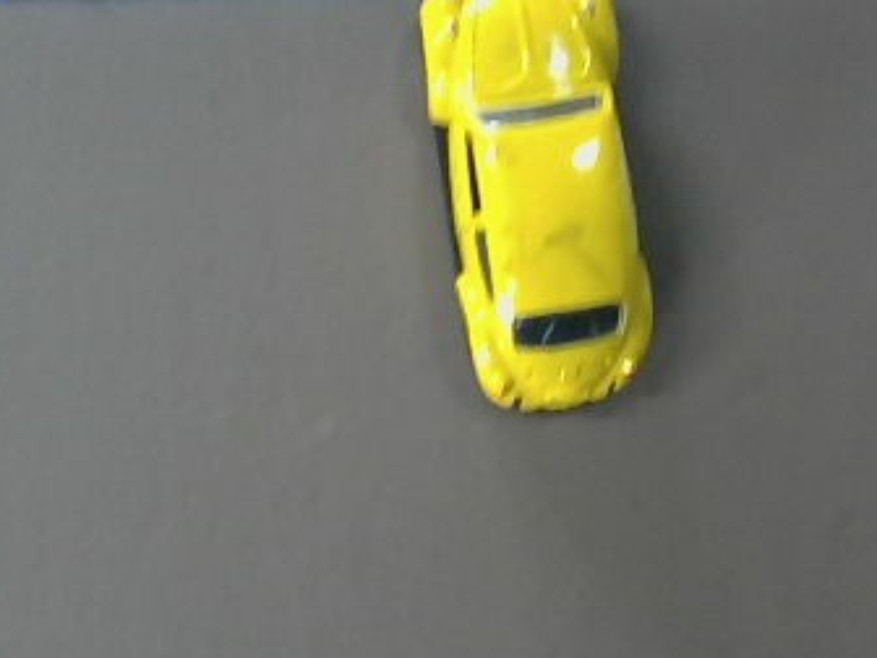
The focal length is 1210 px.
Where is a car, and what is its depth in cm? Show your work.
Pixel: (523, 37)
Edges: (450, 200), (626, 177)
Size in pixels = sqrt((626 - 450)**2 + (200 - 177)**2) = 177 px
Physical size ~ 4.4 cm
Depth = focal length * physical size / size in pixels = 1210 * 4.4 / 177 = 30.1 cm
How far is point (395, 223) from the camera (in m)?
0.32
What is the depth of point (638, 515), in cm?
32.5
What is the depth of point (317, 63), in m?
0.32
